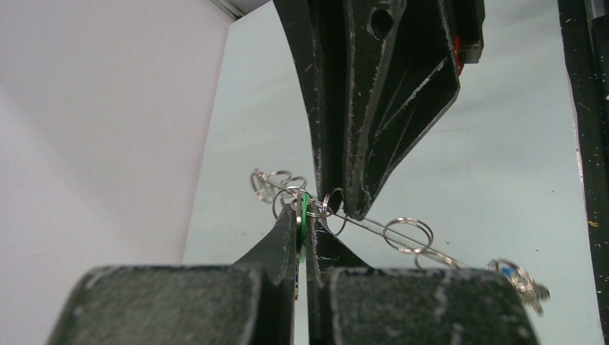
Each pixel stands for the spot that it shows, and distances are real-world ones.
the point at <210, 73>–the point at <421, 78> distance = 0.78 metres.
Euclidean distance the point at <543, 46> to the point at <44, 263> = 0.81 metres.
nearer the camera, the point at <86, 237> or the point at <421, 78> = The point at <421, 78>.
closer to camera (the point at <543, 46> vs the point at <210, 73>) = The point at <543, 46>.
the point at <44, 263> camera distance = 0.52 metres.
